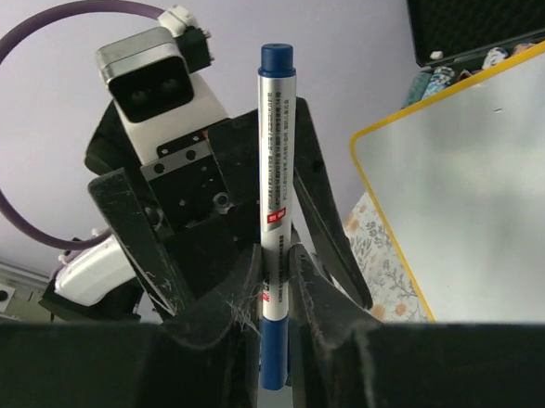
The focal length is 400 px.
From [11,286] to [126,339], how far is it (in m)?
0.999

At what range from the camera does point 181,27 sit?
20.8cm

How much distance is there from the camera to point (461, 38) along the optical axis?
2.022ft

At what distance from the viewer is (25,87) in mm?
678

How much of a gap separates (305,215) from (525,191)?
0.542 ft

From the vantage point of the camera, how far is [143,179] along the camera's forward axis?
0.762ft

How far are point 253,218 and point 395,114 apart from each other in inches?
6.87

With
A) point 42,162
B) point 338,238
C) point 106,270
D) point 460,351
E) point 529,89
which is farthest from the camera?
point 42,162

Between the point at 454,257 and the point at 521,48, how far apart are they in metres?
0.296

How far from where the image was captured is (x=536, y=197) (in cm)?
26.8

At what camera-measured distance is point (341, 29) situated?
718 millimetres

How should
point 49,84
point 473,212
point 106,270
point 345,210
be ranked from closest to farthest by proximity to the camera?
point 473,212 < point 106,270 < point 49,84 < point 345,210

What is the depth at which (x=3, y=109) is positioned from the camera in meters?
0.690

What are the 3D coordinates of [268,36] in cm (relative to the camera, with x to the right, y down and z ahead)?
(-0.6, -29.8, 70.9)

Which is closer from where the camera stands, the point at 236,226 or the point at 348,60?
the point at 236,226

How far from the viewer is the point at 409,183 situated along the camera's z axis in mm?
367

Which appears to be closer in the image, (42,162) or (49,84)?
(49,84)

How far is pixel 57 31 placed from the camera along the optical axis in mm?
646

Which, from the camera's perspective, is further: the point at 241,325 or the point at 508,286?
the point at 508,286

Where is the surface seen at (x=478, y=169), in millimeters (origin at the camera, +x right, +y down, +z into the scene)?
(154, -26, 296)

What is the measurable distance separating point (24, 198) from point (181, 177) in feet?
2.212

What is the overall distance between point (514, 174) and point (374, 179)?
150 mm

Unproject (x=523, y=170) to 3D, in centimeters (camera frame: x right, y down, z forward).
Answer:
(16.9, -2.3, 26.6)
